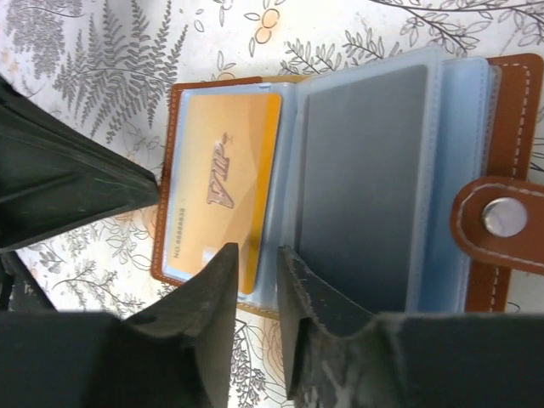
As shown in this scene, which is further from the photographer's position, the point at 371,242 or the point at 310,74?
the point at 310,74

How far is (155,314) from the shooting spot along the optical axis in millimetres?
76

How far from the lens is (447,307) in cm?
10.9

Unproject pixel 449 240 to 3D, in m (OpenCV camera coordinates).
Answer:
(0.052, 0.011, 0.109)

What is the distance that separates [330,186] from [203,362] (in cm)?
8.1

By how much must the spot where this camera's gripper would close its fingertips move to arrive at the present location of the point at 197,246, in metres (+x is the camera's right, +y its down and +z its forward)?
(-0.029, 0.000, 0.023)

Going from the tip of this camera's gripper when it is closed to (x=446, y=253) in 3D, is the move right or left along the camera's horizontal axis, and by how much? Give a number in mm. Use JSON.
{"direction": "right", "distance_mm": 57}

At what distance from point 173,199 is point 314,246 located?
0.271ft

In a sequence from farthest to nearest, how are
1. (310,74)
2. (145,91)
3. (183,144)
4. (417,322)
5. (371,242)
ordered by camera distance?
1. (145,91)
2. (183,144)
3. (310,74)
4. (371,242)
5. (417,322)

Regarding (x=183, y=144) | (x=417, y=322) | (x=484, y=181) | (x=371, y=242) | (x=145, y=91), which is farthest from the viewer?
(x=145, y=91)

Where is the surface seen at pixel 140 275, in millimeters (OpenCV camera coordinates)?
(-78, 42, 213)

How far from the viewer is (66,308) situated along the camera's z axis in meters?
0.260

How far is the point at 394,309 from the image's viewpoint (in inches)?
4.51

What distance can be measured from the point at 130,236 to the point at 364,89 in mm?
163

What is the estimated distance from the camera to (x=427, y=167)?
10.8cm

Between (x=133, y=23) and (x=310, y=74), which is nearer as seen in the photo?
(x=310, y=74)

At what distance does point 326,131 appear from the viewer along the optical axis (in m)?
0.134

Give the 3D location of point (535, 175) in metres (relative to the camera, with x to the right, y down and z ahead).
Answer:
(0.078, -0.008, 0.111)

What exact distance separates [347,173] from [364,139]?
1.3cm

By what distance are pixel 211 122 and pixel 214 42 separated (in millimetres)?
50

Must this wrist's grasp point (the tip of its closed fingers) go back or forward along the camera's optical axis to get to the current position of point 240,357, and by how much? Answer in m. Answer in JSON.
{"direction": "forward", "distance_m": 0.020}

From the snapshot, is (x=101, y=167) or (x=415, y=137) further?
(x=101, y=167)

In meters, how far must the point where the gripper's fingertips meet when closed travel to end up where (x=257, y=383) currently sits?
0.062

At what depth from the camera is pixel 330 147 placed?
13.3cm

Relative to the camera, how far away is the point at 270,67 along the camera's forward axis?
16.8 centimetres

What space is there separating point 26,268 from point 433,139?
331 millimetres

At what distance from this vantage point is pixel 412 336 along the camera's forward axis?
0.107 ft
